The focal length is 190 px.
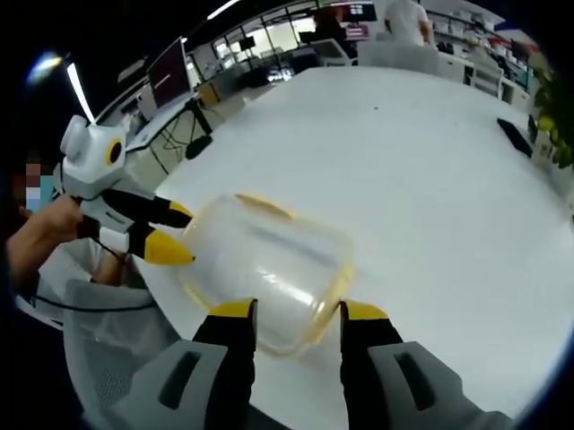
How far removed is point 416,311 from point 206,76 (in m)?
5.772

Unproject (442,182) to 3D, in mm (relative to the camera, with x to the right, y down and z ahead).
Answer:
(219, -53, 215)

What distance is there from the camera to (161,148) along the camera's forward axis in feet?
2.391

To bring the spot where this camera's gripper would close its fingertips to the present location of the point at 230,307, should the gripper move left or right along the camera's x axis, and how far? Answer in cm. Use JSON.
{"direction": "left", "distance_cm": 4.7}

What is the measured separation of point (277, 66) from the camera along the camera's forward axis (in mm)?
3702

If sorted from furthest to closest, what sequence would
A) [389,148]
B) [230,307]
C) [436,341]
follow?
[389,148] → [436,341] → [230,307]

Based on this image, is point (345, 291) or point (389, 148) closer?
point (345, 291)

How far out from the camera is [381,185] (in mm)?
243

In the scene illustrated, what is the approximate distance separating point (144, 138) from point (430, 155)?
743mm

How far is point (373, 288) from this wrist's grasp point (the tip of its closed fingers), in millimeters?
84

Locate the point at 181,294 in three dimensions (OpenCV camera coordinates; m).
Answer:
(-0.168, 0.113, 0.230)

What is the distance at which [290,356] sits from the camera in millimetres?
155

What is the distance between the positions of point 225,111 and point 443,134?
3807 millimetres

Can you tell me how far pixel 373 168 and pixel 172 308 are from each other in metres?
0.372

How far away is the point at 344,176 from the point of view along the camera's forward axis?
0.887 feet

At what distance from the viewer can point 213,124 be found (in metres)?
2.798

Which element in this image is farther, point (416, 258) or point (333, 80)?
point (333, 80)

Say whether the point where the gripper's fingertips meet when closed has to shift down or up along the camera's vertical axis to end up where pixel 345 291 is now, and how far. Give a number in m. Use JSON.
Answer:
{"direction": "down", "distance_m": 0.021}

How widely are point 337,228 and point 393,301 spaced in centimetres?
10.7

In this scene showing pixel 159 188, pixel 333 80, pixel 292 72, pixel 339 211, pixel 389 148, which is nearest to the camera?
pixel 339 211

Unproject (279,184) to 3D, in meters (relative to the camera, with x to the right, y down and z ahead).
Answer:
(-0.025, -0.054, 0.299)

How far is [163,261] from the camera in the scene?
0.432 ft

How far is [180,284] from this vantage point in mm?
240

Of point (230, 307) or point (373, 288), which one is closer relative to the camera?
point (230, 307)

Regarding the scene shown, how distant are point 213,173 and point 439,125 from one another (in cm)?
51.7

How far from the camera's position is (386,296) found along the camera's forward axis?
0.164 meters

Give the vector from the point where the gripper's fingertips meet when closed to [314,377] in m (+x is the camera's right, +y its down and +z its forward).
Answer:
(0.008, 0.099, 0.007)
